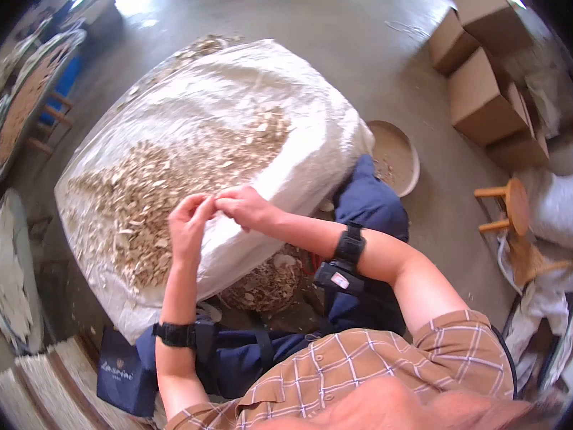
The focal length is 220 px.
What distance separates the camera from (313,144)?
1.454 ft

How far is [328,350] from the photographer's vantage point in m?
0.259

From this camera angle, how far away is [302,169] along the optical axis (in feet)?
1.423

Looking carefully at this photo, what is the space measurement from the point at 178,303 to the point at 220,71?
535 millimetres

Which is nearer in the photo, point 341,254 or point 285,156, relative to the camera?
point 341,254

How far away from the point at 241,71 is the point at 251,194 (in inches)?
13.85

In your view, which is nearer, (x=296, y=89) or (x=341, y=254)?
(x=341, y=254)

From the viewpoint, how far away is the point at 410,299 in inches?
9.67

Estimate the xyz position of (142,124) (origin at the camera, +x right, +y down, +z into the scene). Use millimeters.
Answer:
(-378, -245, 457)

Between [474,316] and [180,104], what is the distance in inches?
26.67

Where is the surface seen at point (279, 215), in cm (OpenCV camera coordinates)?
(-1.0, 0.0, 30.7)

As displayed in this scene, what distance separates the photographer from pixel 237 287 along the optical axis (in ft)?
2.179

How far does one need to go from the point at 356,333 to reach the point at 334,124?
407 mm

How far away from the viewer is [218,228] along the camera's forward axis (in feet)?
1.421

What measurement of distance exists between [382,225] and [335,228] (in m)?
0.083

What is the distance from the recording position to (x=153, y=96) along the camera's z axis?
46.0cm

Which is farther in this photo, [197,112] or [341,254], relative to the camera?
[197,112]

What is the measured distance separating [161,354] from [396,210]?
1.409 ft

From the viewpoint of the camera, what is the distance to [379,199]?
32.3 cm

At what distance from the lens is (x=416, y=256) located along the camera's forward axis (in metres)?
0.268

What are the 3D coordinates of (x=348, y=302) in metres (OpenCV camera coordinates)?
(0.122, 0.169, 0.395)
